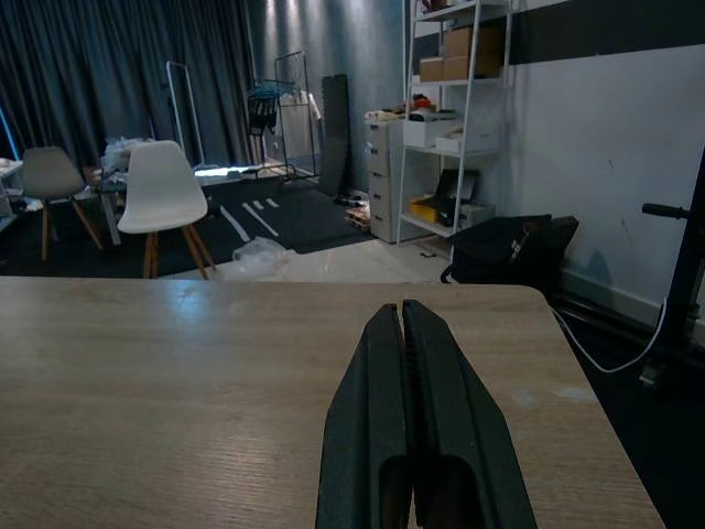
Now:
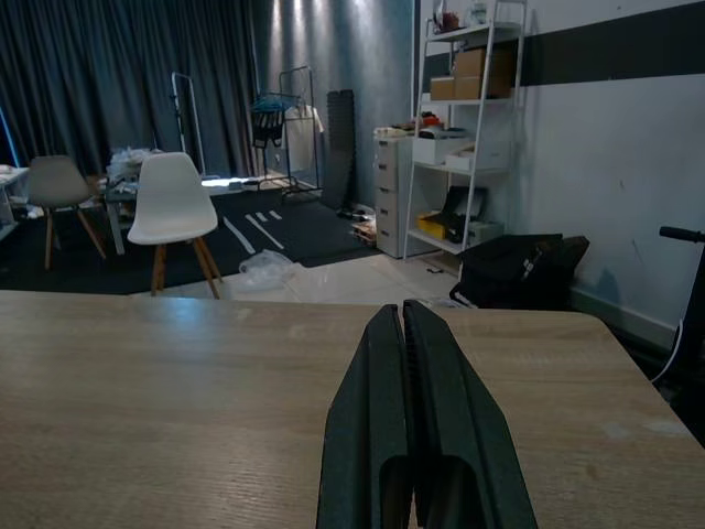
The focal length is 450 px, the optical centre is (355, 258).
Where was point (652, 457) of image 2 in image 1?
[548, 421]
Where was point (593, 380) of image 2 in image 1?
[513, 350]
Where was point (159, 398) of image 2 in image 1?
[81, 372]
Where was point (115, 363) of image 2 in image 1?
[48, 340]
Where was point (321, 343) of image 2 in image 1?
[253, 318]
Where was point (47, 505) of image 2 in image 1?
out of view
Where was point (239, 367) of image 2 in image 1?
[167, 342]
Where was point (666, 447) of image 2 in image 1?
[565, 412]
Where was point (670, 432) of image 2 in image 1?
[574, 397]
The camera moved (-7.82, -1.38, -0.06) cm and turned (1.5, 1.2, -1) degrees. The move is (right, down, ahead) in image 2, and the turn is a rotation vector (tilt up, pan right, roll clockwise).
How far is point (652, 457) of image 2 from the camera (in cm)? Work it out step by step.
Match in image 1: (548, 421)
Lens distortion: small
Without the rotation = (548, 421) rotated by (-1.5, -1.2, 1) degrees = (536, 436)
Parallax in x = 536 - 652 = -116 px
Pixels from centre = 536 - 355 = 181 px
Depth = (focal length · move right - pixels from centre · move ahead) / parallax = (450 · (-7.82) - 181 · (-0.06)) / (-116) = (-3519 - (-10.86)) / (-116) = -3508.14 / (-116) = 30.2 cm
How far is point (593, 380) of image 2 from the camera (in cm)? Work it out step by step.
Match in image 1: (513, 350)
Lens distortion: small
Without the rotation = (513, 350) rotated by (-1.5, -1.2, 1) degrees = (502, 364)
Parallax in x = 502 - 593 = -91 px
Pixels from centre = 502 - 355 = 147 px
Depth = (focal length · move right - pixels from centre · move ahead) / parallax = (450 · (-7.82) - 147 · (-0.06)) / (-91) = (-3519 - (-8.82)) / (-91) = -3510.18 / (-91) = 38.6 cm
